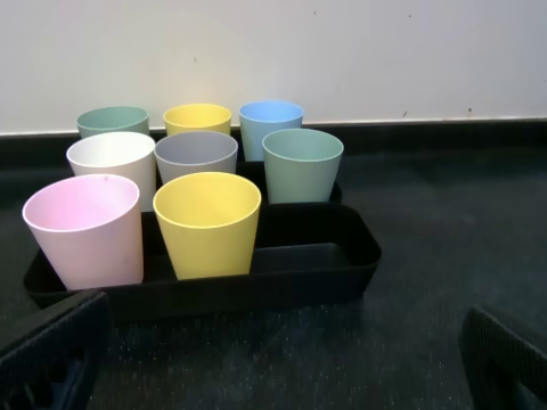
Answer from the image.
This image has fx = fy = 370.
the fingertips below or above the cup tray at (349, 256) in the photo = below
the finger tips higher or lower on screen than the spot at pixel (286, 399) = higher
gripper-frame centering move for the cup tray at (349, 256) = 62 mm right, 119 mm down
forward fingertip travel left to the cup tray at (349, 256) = 215 mm
